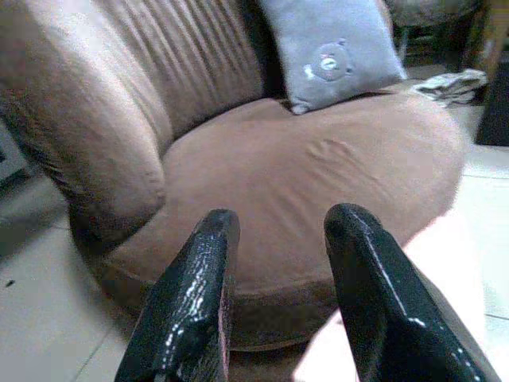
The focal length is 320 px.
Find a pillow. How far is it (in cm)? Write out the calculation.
Pixel: (338, 56)
Edge pixels: (280, 57), (386, 25)
Apparent size = sqrt((386 - 280)**2 + (57 - 25)**2) = 111 px
Real size ~ 23.6 cm
Distance from the camera = focal length * real size / apparent size = 320 * 23.6 / 111 = 68.0 cm
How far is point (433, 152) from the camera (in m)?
0.530
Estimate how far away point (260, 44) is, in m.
0.797
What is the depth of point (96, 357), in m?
0.694
